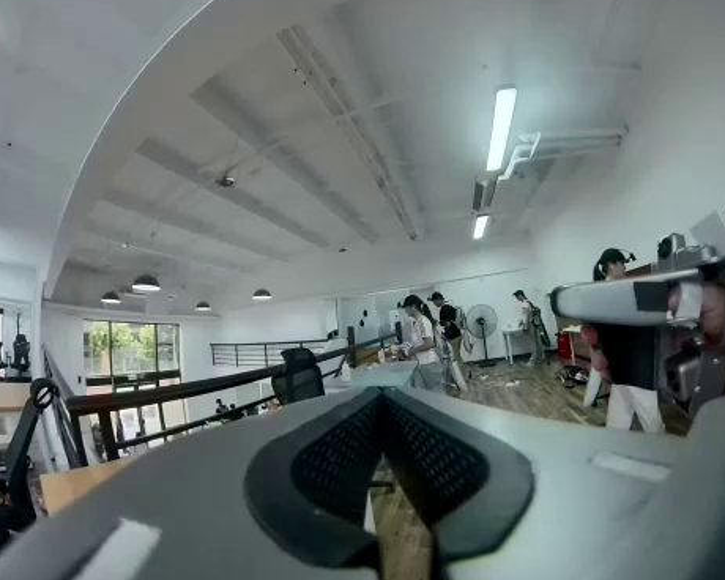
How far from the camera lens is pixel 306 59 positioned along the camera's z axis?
4.848 feet

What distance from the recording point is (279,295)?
7.214 m

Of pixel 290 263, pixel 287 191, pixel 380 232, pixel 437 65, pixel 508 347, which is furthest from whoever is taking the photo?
pixel 290 263

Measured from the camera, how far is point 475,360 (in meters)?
5.254

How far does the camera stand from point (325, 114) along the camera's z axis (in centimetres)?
233.3

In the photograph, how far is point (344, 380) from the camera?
2254 mm

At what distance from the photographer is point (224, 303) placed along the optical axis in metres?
7.444

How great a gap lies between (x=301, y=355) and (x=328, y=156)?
2.800m

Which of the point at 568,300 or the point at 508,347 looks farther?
the point at 508,347

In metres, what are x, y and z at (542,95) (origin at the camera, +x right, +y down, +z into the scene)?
(1.959, -2.136, 1.687)

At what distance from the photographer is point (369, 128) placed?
2373mm

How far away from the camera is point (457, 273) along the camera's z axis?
18.624ft

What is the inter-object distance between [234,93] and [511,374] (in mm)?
5938

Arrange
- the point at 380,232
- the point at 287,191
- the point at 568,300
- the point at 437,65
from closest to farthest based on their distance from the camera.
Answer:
the point at 568,300
the point at 437,65
the point at 287,191
the point at 380,232

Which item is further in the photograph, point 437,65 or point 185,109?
point 185,109

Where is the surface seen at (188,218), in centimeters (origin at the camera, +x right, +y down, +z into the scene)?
(-375.2, -146.6, 438.3)

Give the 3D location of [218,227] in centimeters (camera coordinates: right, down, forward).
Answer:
(-339.0, -140.4, 504.1)

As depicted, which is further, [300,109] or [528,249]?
[528,249]

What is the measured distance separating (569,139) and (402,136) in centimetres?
199.0

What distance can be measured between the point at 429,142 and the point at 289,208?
3144 millimetres

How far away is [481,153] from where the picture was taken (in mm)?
2880

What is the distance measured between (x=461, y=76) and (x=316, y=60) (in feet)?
4.596

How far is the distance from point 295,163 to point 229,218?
2451mm
